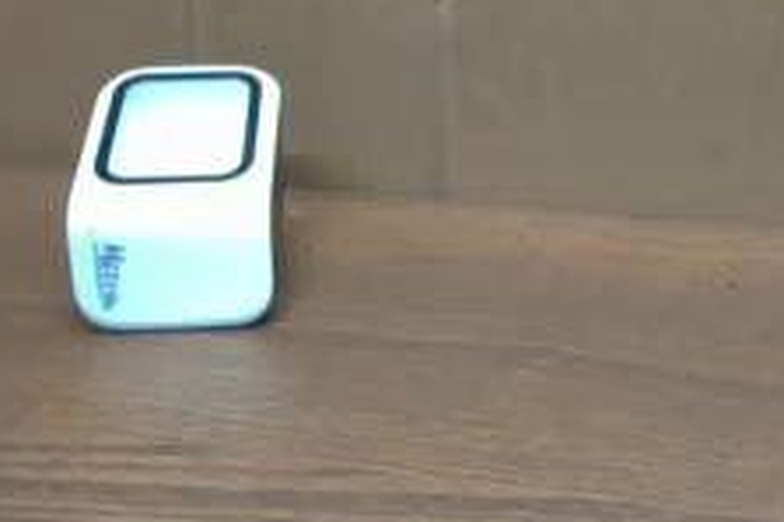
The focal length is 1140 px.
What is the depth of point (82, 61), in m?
0.674
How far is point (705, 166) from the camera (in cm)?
61.7
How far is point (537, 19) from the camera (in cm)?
60.3
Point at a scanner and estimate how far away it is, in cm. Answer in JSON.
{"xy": [176, 201], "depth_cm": 50.0}
